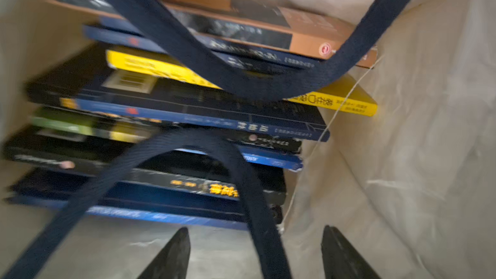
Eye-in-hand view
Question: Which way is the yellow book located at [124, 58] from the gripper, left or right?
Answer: left

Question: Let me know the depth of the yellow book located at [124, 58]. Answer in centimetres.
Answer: 14.2cm

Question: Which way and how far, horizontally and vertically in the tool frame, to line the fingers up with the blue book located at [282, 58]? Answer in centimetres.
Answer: right 1.2cm and up 5.5cm

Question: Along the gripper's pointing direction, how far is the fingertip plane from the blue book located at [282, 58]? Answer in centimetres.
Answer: 8.1cm

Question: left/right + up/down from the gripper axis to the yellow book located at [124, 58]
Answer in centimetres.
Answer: left 9.2cm and up 5.5cm

